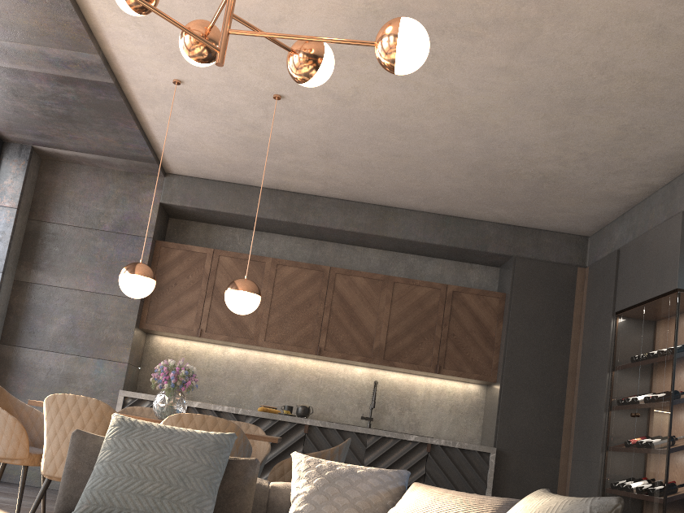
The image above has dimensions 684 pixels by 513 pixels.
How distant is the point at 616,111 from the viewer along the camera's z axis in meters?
4.61

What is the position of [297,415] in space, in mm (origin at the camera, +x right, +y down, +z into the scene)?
(-419, 1488, 6643)

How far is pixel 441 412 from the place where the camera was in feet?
22.8

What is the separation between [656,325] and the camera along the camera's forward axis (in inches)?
209

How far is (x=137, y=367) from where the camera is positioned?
22.3 feet

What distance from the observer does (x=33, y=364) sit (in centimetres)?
638

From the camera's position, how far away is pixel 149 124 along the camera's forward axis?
5825 mm

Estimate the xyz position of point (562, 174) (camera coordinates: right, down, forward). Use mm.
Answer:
(1687, -624, 5646)

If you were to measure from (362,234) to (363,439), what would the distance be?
1928 millimetres

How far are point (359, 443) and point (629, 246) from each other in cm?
281

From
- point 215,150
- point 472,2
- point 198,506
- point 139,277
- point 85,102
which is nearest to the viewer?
point 198,506

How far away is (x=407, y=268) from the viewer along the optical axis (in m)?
7.29

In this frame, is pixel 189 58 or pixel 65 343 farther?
pixel 65 343

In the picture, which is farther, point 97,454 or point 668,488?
point 668,488

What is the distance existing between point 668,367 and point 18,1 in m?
4.77

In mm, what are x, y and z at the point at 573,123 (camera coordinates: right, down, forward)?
(1507, -863, 4826)

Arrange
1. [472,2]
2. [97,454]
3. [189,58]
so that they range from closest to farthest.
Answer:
1. [97,454]
2. [189,58]
3. [472,2]

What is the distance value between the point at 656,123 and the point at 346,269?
3086 mm

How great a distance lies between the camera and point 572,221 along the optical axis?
21.7 feet

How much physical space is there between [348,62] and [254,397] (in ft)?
11.9

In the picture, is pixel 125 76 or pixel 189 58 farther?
pixel 125 76

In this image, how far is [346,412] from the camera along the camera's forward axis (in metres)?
6.90

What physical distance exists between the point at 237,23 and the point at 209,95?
102 cm
